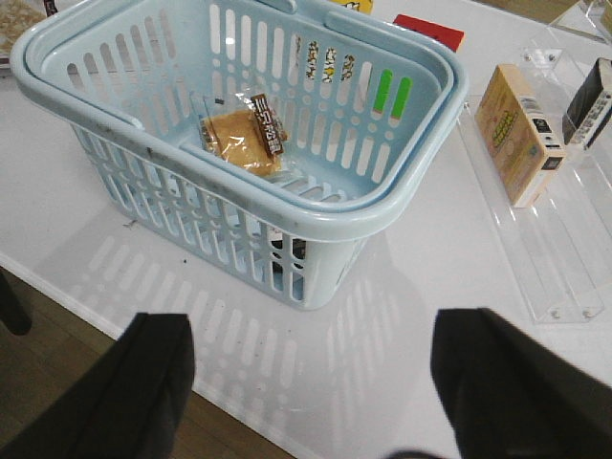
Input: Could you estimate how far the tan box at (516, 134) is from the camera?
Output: about 51.8 centimeters
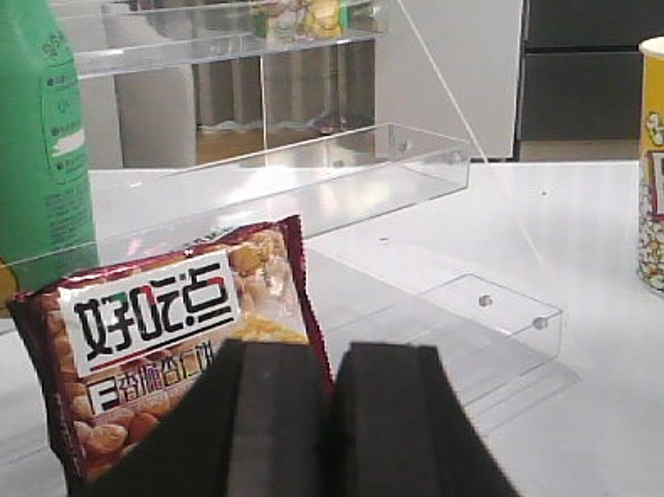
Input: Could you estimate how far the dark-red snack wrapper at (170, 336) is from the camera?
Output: about 36.5 centimeters
